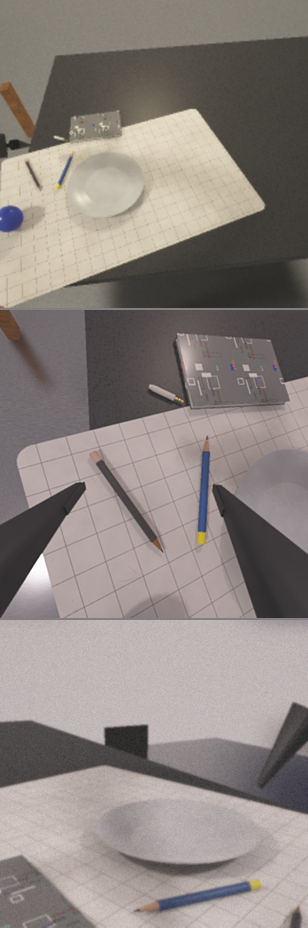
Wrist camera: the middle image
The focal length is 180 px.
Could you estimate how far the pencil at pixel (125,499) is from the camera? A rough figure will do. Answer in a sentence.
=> The pencil at pixel (125,499) sits 21 cm from the camera.
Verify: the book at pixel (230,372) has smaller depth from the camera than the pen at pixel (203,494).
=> No.
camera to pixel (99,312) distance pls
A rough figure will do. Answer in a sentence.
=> Measured from the camera, pixel (99,312) is 27 cm away.
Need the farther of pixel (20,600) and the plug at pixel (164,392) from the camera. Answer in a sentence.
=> In terms of distance to the camera, between pixel (20,600) and the plug at pixel (164,392) the larger belongs to pixel (20,600).
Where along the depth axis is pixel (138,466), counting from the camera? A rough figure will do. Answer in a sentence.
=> The distance between the lens and pixel (138,466) is 23 cm.
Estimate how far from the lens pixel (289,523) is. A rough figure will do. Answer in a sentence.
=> From the viewpoint of this photo, pixel (289,523) is 24 cm away.
